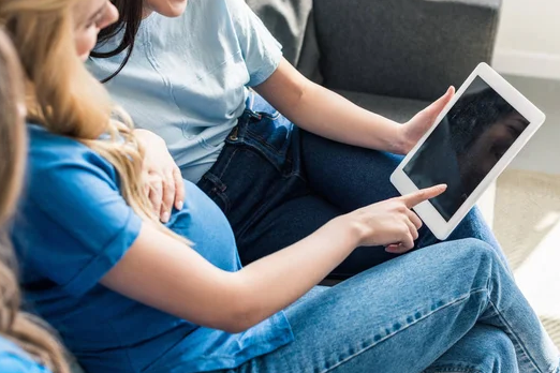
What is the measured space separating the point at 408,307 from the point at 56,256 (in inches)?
17.5

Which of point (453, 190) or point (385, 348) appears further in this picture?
point (453, 190)

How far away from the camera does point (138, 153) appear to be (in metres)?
0.93

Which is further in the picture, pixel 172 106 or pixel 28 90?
pixel 172 106

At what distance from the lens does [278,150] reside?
1.36m

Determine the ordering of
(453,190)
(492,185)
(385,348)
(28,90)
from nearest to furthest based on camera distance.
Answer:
(28,90) → (385,348) → (453,190) → (492,185)

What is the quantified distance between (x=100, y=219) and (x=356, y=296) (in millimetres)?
375

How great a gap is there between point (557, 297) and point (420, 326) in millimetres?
816

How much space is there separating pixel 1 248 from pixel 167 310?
24 centimetres

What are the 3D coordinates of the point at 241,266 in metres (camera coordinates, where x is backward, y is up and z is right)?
(-1.22, -0.13, -0.06)

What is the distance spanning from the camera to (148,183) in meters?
0.97

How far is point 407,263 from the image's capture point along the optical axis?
1.05 meters

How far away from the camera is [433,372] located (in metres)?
1.04

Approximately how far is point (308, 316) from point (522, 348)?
33 cm

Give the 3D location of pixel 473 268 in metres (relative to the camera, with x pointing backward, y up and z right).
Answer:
(-1.03, -0.11, 0.26)

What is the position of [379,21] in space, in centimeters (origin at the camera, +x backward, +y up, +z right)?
(-174, 37, 22)

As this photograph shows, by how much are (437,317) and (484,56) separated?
90cm

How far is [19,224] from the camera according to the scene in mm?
766

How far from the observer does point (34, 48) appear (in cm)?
77

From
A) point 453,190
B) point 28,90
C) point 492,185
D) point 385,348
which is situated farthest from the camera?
point 492,185

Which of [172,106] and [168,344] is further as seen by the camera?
[172,106]

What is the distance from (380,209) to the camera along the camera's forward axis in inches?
43.1

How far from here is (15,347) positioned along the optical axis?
73 cm
